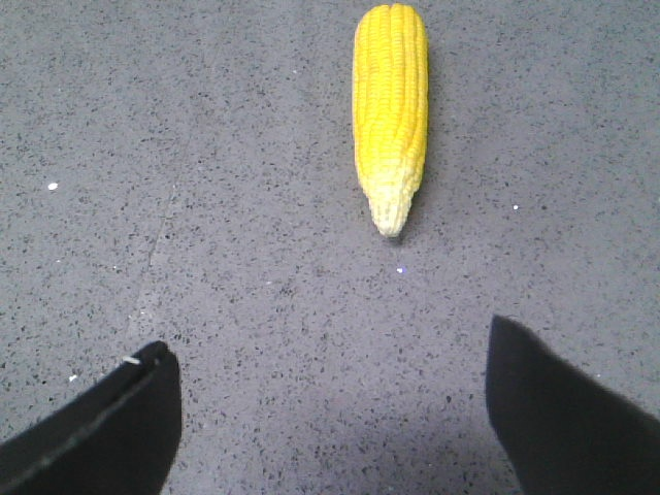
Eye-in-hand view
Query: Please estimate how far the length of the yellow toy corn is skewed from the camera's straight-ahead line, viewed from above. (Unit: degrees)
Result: 5
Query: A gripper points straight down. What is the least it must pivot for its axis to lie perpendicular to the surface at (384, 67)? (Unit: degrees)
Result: 8
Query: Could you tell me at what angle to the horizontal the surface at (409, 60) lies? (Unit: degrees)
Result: 20
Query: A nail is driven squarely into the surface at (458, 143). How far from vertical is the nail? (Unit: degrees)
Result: 0
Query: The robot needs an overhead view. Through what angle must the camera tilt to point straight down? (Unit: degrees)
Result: 31
